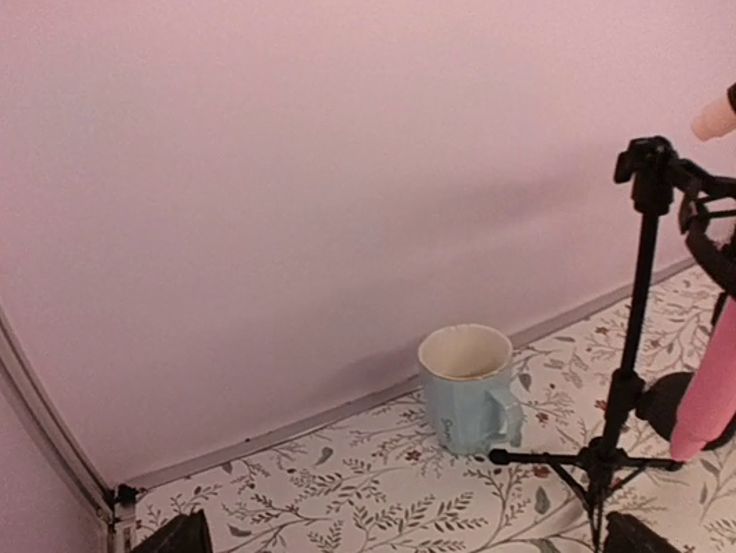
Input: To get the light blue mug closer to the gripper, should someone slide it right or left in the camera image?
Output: Left.
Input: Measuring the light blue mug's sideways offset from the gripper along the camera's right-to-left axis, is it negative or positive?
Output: Negative.
